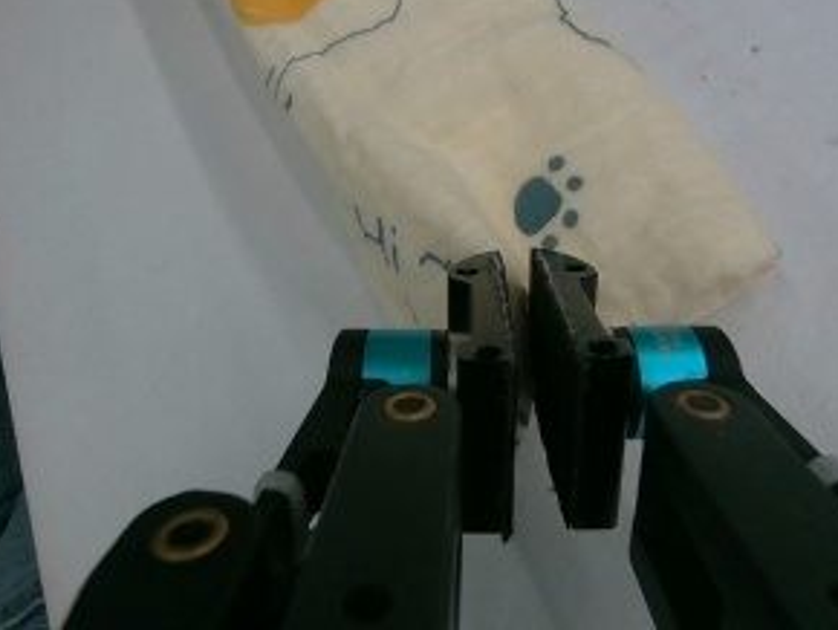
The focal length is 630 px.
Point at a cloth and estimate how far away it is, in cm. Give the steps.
Location: (495, 134)
Endpoints: (341, 196), (591, 29)
Size in the image = sqrt((591 - 341)**2 + (196 - 29)**2) = 301 px
Physical size ~ 7.7 cm
Distance from the camera = focal length * physical size / size in the image = 630 * 7.7 / 301 = 16.1 cm
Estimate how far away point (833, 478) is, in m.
0.061
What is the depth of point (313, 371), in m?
0.134
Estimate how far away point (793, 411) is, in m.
0.111
